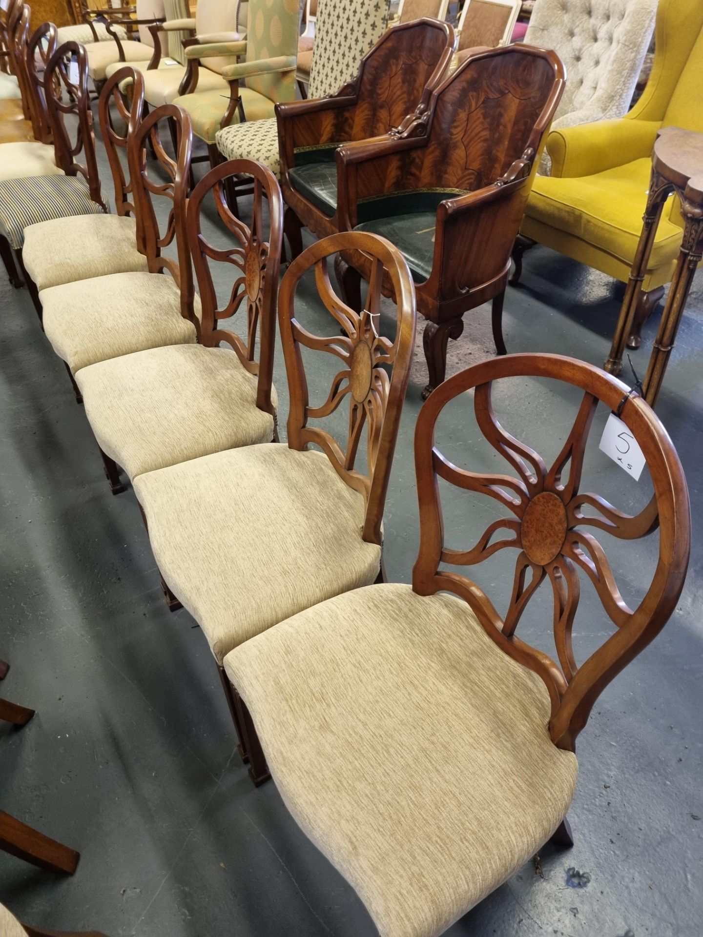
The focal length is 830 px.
Quick one: depth of the beige upholstered seat seen at <254, 537>? 1.38 m.
depth of the carved table leg seen at <639, 276> 2.24 m.
Which object has the greater depth, the chair leg seen at <234, 714> or the auction lot tag seen at <622, 447>? The chair leg.
